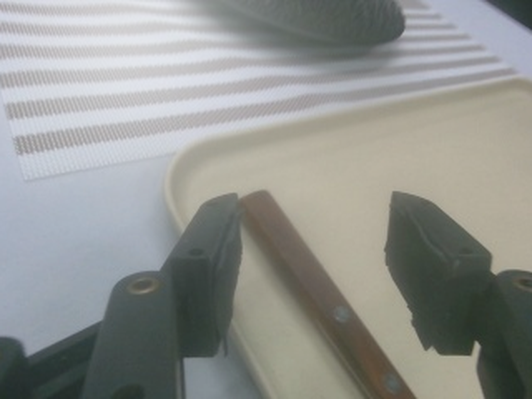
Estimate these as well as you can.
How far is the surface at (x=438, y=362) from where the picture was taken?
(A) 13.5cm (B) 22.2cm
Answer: A
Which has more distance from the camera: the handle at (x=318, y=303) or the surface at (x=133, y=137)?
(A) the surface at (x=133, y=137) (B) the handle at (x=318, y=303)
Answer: A
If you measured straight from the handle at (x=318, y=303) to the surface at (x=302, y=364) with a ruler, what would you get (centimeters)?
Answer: 2.1cm
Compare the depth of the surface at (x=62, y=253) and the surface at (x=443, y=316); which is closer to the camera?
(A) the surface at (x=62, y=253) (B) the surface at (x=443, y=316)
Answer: B
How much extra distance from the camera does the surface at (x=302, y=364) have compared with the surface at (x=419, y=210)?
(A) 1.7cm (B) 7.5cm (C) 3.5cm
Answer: C
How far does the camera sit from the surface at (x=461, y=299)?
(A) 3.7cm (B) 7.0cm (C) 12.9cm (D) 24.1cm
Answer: B
